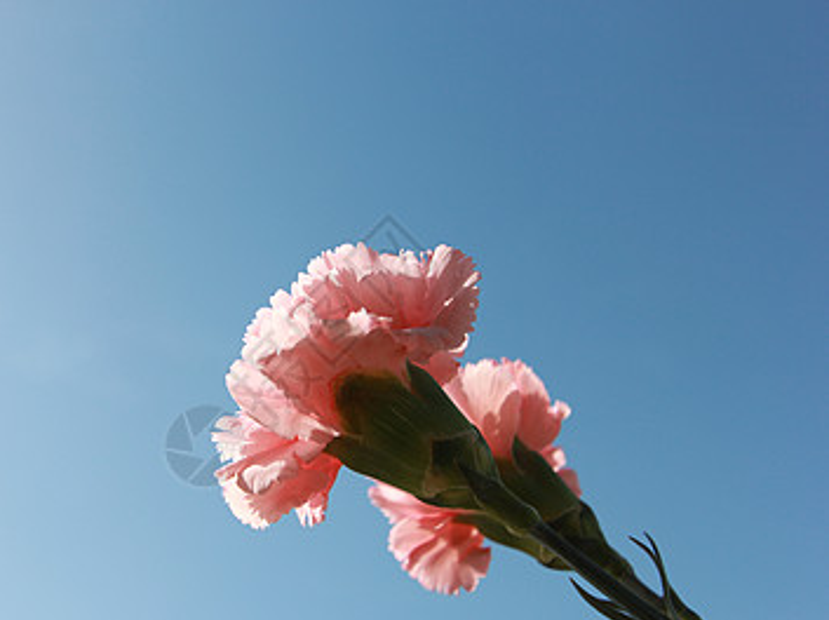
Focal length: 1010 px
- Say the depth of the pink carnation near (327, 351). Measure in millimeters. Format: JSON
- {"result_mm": 172}
